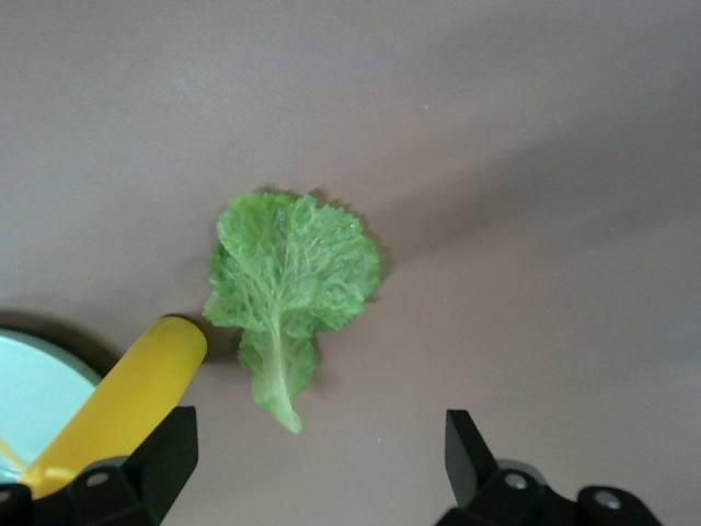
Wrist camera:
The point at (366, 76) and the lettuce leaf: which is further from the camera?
It's the lettuce leaf.
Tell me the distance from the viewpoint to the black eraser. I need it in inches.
I can't spot any black eraser.
